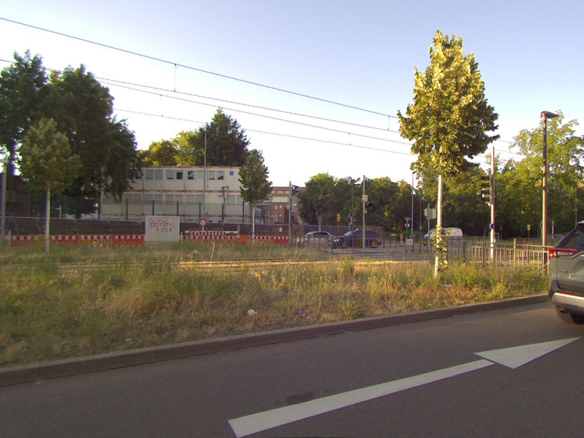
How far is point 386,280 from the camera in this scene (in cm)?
807

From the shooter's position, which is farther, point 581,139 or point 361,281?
point 581,139

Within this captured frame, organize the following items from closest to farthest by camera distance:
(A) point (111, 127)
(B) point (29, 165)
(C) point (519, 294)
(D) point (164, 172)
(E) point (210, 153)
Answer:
(C) point (519, 294) → (B) point (29, 165) → (A) point (111, 127) → (D) point (164, 172) → (E) point (210, 153)

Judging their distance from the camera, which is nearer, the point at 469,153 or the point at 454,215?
the point at 469,153

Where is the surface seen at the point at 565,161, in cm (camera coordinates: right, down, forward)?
(4678, -940, 5880)

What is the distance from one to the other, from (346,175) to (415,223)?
61.6ft

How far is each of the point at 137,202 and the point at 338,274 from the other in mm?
41051

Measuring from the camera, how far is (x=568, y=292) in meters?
4.78

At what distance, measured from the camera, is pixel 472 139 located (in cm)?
891

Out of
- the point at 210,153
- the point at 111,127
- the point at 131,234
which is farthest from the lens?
the point at 210,153

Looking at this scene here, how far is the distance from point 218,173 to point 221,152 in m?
4.34

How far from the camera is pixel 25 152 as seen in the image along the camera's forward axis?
16.7 metres

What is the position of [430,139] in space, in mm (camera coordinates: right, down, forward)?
(3420, -1862, 8649)

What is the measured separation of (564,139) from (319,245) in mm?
66472

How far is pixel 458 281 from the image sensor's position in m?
7.66

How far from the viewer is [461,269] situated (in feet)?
27.7

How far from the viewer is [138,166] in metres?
40.2

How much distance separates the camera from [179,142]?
227 feet

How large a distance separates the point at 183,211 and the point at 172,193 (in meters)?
2.46

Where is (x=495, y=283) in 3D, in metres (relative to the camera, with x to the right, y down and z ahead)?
(4.02, 1.23, 6.83)

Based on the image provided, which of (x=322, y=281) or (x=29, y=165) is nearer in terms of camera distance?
(x=322, y=281)

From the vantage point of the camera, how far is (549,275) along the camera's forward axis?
503 cm

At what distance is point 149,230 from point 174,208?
1924cm
